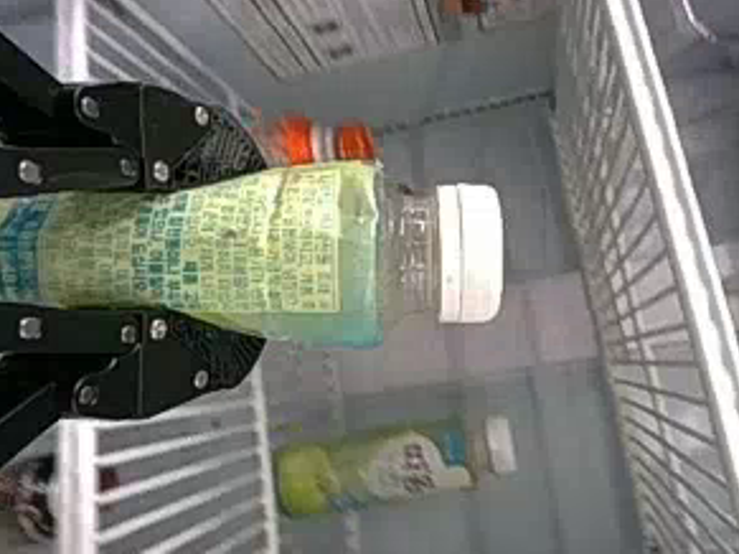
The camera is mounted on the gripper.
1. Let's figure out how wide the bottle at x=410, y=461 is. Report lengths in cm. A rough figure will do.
The bottle at x=410, y=461: about 5 cm.
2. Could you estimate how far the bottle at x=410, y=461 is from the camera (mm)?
I'd estimate 388 mm.
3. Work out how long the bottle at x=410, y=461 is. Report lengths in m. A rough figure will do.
Somewhere around 0.17 m.
